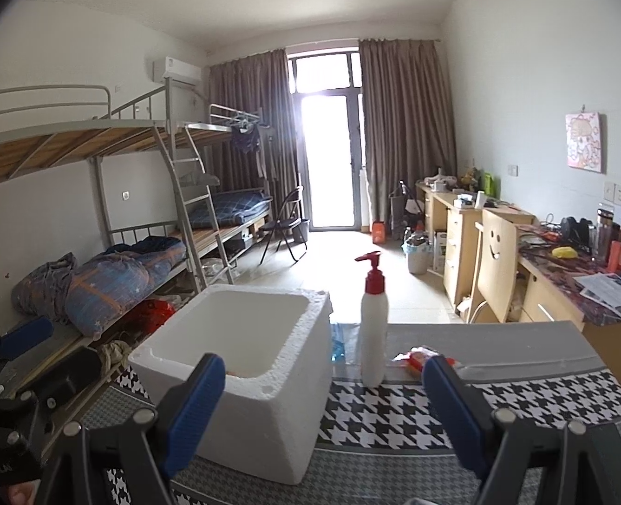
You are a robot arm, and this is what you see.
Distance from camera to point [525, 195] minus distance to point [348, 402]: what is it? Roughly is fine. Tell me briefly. Point [525, 195] is farther by 1.2 m.
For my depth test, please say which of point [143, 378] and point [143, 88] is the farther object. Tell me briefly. Point [143, 88] is deeper.
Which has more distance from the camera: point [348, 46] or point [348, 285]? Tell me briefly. Point [348, 46] is the more distant one.
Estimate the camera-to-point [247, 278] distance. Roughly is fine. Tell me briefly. Around 2.7 m.
